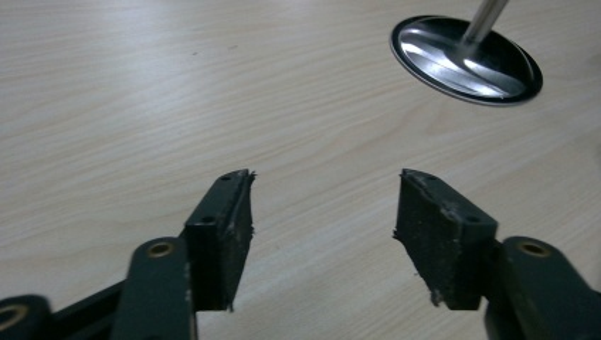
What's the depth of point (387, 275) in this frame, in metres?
0.16
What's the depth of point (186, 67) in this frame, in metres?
0.24
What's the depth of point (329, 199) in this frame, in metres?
0.19
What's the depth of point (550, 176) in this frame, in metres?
0.22
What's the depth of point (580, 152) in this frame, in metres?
0.24
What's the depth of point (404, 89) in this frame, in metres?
0.26
